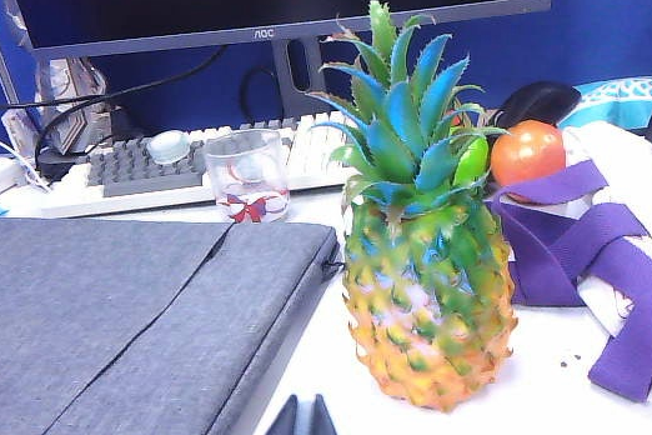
**Imagine arms parked at each side of the frame. Which arm, right or left, would need to stretch more to reach the purple-strapped cloth bag near (633, 285)?
1. left 2. right**
1

**If this photo were flipped top-to-bottom, on which side of centre would the purple-strapped cloth bag near (633, 285) be: left or right?
1. left 2. right**
2

